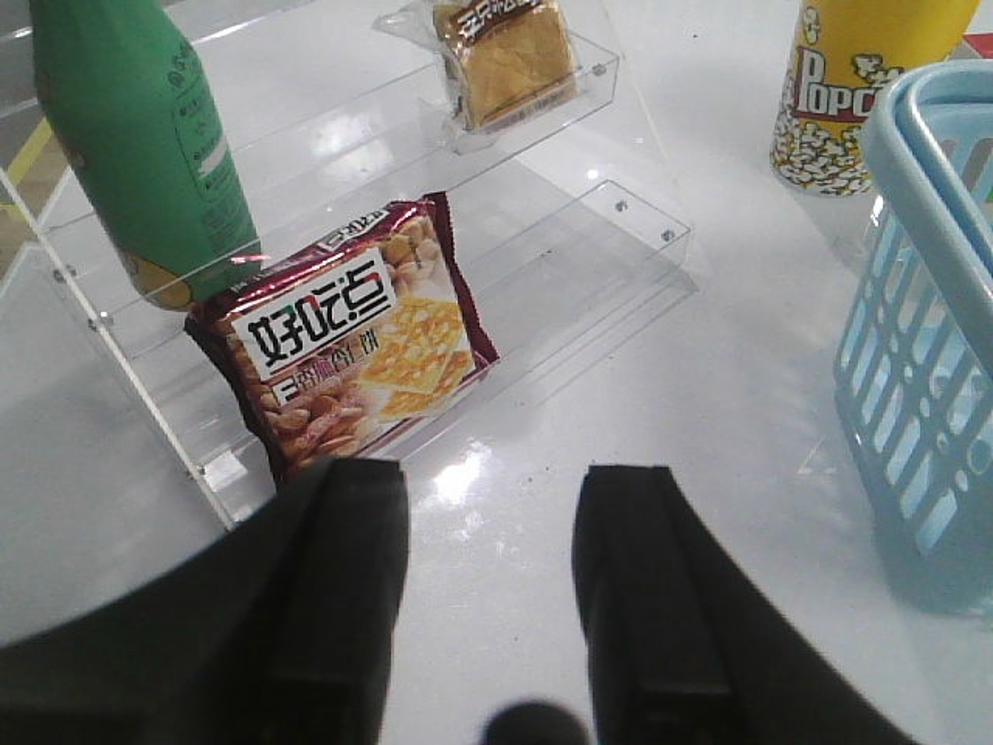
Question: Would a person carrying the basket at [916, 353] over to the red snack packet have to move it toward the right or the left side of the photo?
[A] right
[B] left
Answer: B

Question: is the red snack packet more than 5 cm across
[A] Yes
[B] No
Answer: A

